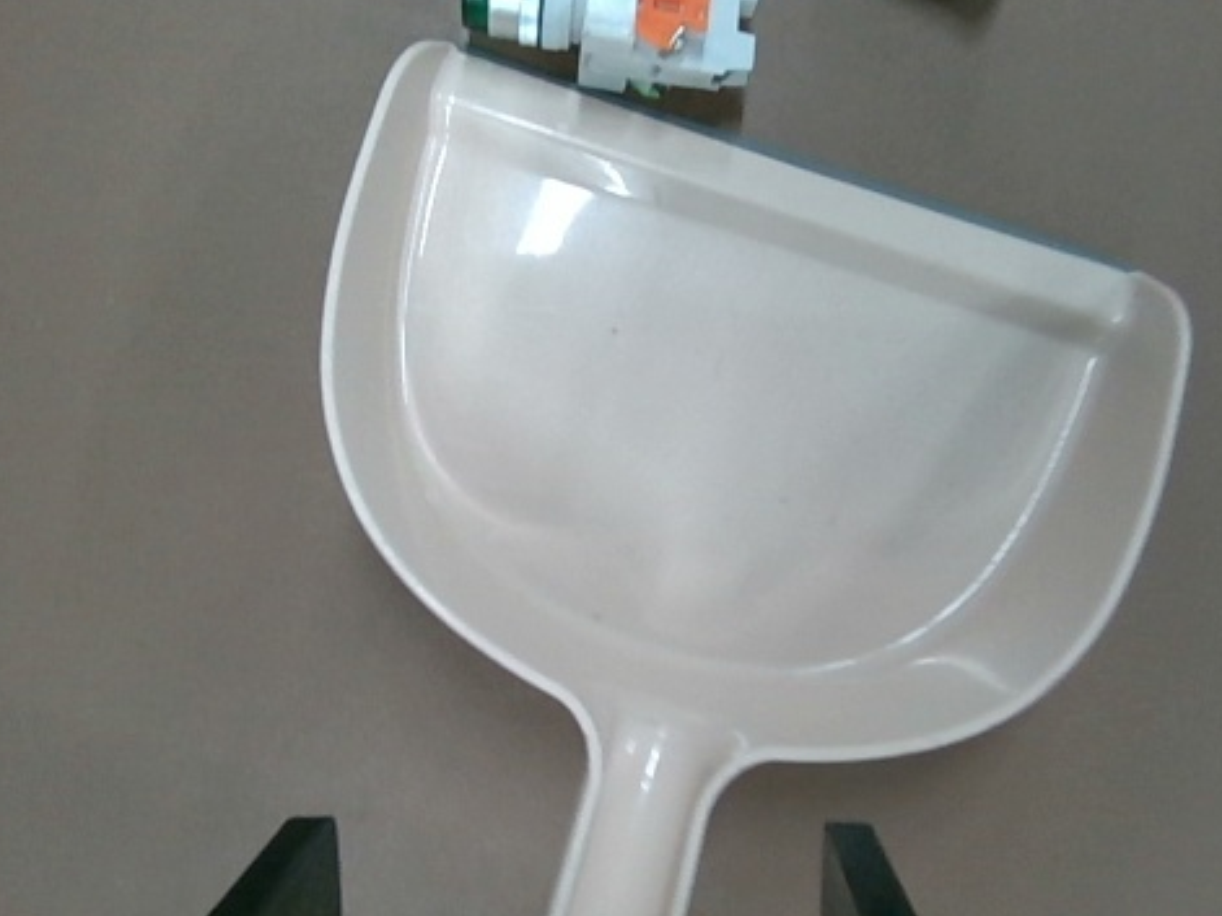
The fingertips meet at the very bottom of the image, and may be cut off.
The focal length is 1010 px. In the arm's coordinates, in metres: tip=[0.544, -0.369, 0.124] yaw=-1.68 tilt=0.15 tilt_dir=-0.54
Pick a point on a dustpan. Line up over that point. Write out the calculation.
Dustpan: at (738, 455)
Spot straight below the gripper: (579, 794)
Gap right in the image ≈ 0.048 m
Gap up in the image ≈ 0.086 m
Image right, in the arm's axes = (cos(yaw), sin(yaw)) = (cos(-1.68), sin(-1.68)) = (-0.109, -0.994)
Image up, in the arm's axes = (-sin(yaw), cos(yaw)) = (0.994, -0.109)
Move = gap right × image right + gap up × image up = 0.048 × (-0.109, -0.994) + 0.086 × (0.994, -0.109) = (0.080, -0.057) m
Goal = tip + move = (0.544, -0.369) + (0.080, -0.057) = (0.624, -0.426) m
Length of the move = √(0.080² + (-0.057)²) = 0.098 m
Lined up already (within 0.02 m)? 0.098 ≥ 0.02, so no
